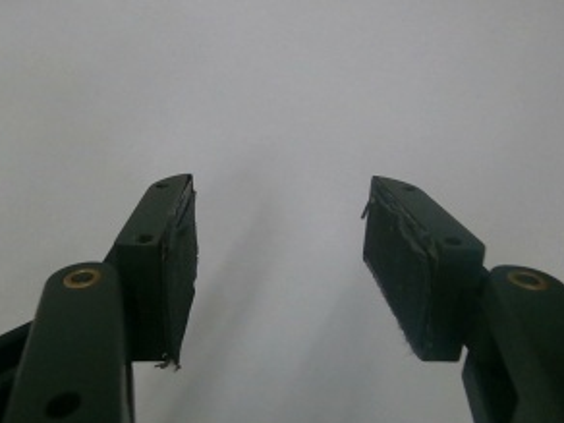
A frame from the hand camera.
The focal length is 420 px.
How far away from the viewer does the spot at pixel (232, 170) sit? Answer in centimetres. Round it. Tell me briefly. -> The range from the camera to the spot at pixel (232, 170) is 16 cm.
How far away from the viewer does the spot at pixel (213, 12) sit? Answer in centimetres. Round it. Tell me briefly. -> The range from the camera to the spot at pixel (213, 12) is 18 cm.
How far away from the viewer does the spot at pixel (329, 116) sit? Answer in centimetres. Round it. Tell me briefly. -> The range from the camera to the spot at pixel (329, 116) is 18 cm.
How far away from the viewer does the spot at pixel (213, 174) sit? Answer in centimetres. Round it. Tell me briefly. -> The range from the camera to the spot at pixel (213, 174) is 16 cm.
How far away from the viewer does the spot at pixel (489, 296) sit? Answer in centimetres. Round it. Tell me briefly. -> The range from the camera to the spot at pixel (489, 296) is 8 cm.
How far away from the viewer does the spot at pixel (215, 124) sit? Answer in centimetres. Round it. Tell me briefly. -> The range from the camera to the spot at pixel (215, 124) is 17 cm.
